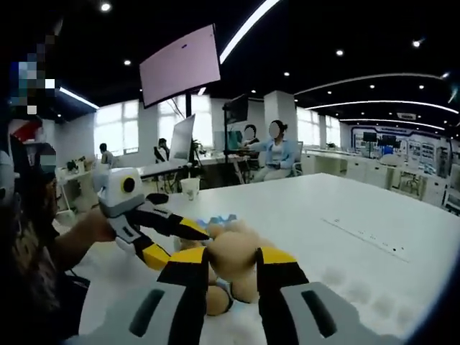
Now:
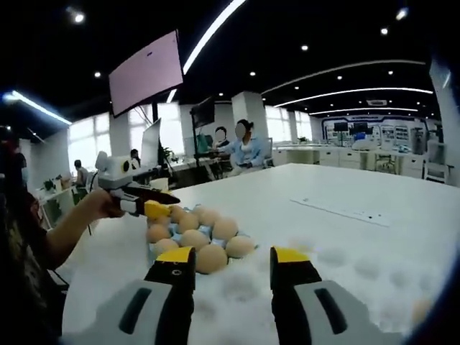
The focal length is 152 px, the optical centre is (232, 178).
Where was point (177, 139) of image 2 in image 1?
[207, 133]
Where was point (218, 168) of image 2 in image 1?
[245, 166]
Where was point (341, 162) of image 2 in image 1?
[367, 173]
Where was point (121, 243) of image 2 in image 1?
hidden
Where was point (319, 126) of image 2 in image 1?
[348, 134]
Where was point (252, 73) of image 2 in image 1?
[286, 73]
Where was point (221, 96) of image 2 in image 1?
[254, 93]
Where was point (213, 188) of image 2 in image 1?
[244, 193]
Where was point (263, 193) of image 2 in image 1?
[294, 206]
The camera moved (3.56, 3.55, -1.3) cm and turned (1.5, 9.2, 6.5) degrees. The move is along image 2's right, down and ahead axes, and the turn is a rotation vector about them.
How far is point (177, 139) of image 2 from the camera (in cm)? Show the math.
Match in image 1: (207, 133)
Lens distortion: small
Without the rotation = (207, 133) rotated by (-1.5, -9.2, -6.5) degrees = (176, 140)
Disparity in x = 176 − 177 = -1 px, too small to triangulate
Estimated depth ≈ 430.8 cm
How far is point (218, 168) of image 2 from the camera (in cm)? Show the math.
Match in image 1: (245, 166)
Lens distortion: small
Without the rotation = (245, 166) rotated by (-1.5, -9.2, -6.5) degrees = (219, 170)
Disparity in y = 170 − 168 = 2 px, too small to triangulate
Estimated depth ≈ 246.9 cm
